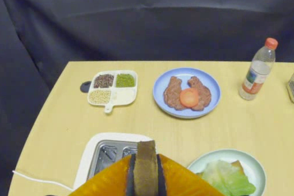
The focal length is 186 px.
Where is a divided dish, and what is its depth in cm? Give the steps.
Pixel: (112, 88)
Edge pixels: (87, 91), (137, 91)
Size in pixels = 137 - 87 = 50 px
Physical size ≈ 16.3 cm
Depth = focal length * physical size / size in pixels = 186 * 16.3 / 50 = 60.6 cm
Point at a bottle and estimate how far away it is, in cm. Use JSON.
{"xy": [258, 70], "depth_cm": 45.2}
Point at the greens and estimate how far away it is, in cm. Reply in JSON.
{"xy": [227, 179], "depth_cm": 32.3}
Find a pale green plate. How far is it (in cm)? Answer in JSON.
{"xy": [249, 161], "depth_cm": 35.3}
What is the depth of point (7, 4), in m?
0.558
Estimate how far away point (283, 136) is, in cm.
41.2
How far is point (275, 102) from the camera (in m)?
0.520
